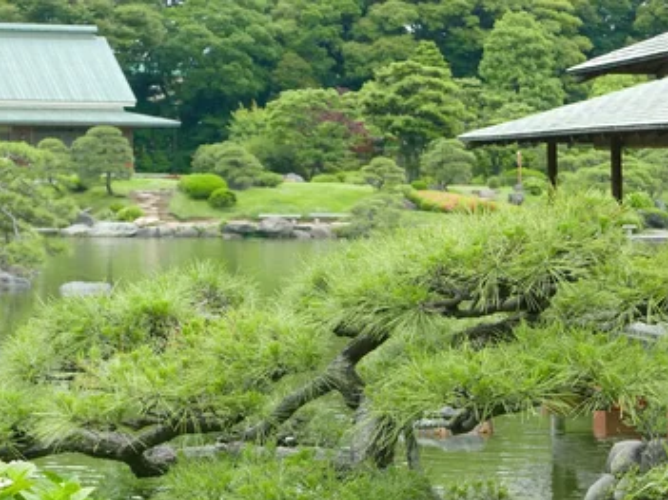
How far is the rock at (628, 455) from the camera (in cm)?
1095.3
